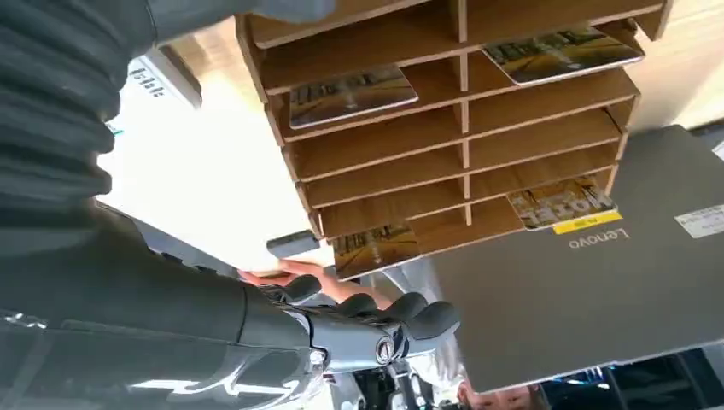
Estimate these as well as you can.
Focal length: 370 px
Q: how long is the thing, the card at (571,200)
Use cm. Just the number.
A: 5.3
Q: Estimate the true distance between the card at (571,200) and the wooden rack at (423,161). Use cm. Just the number.
A: 9.4
